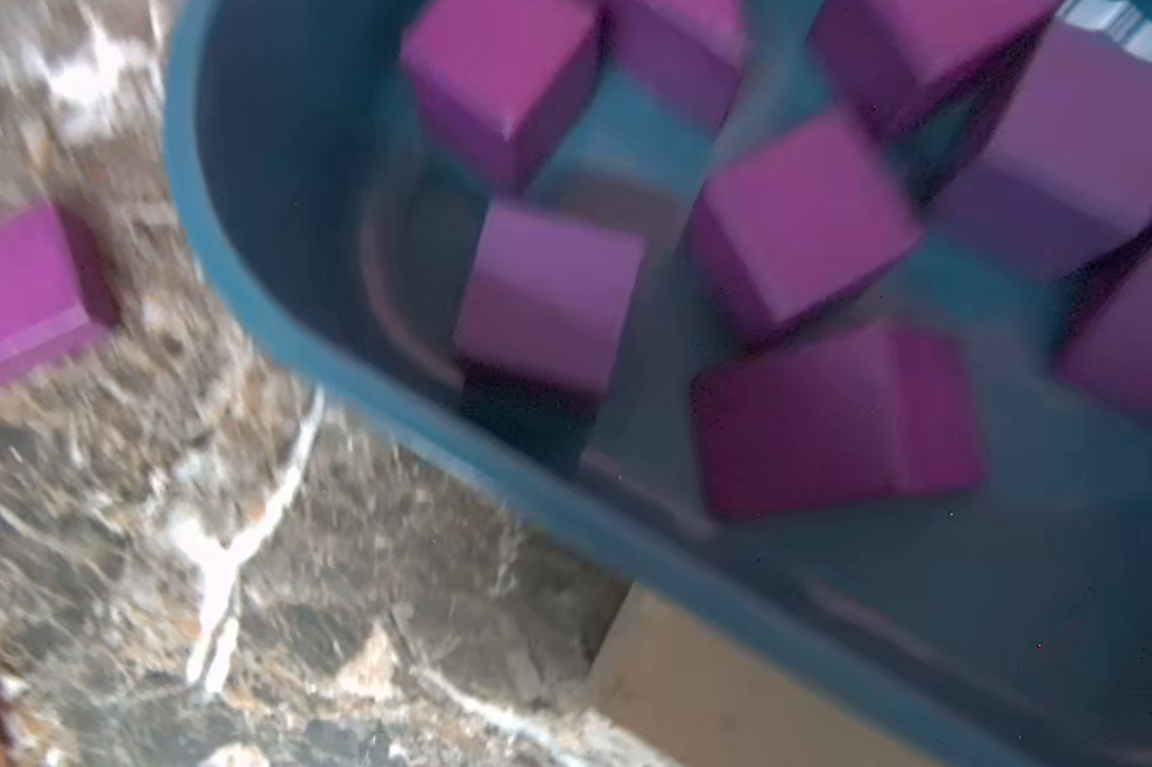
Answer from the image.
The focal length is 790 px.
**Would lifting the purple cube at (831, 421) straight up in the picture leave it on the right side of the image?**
yes

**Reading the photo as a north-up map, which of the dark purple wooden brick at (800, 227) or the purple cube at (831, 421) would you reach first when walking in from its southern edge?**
the purple cube

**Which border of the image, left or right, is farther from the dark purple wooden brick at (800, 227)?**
left

